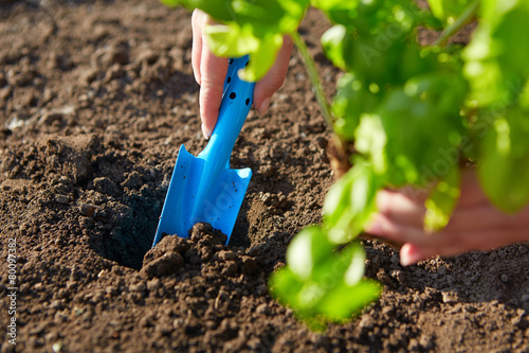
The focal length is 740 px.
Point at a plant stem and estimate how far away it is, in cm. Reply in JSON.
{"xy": [316, 84], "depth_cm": 57.1}
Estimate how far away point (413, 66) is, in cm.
52.8
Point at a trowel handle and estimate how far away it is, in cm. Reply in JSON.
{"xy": [231, 112], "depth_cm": 70.6}
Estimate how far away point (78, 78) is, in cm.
92.0
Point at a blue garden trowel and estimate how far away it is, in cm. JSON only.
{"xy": [212, 169], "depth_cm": 71.0}
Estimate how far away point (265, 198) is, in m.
0.74
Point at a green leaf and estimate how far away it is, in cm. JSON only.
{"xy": [423, 128], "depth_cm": 48.4}
